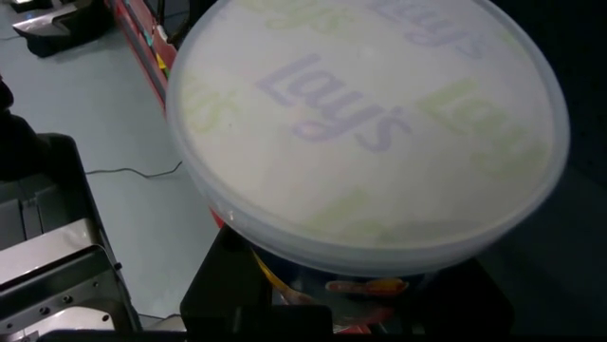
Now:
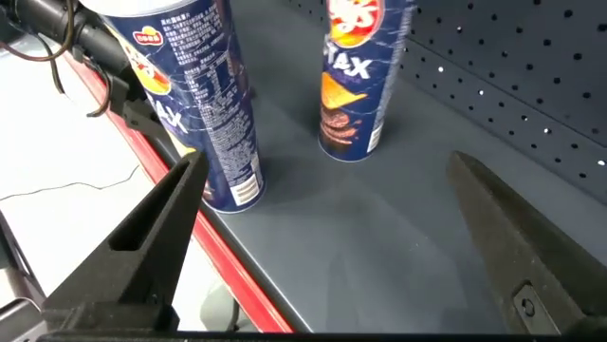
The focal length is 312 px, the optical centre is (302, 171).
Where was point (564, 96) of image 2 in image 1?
out of view
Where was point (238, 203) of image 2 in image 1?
hidden
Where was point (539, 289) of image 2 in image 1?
on the gripper
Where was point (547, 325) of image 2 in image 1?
on the gripper
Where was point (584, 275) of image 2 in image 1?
on the gripper
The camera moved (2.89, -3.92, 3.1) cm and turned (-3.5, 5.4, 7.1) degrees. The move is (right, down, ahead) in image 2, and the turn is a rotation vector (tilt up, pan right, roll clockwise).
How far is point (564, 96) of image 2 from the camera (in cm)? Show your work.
Match in image 1: out of view, so can't triangulate
Estimated depth ≈ 27.0 cm
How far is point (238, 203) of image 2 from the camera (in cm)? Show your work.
Match in image 1: hidden, so can't triangulate
Estimated depth ≈ 27.9 cm
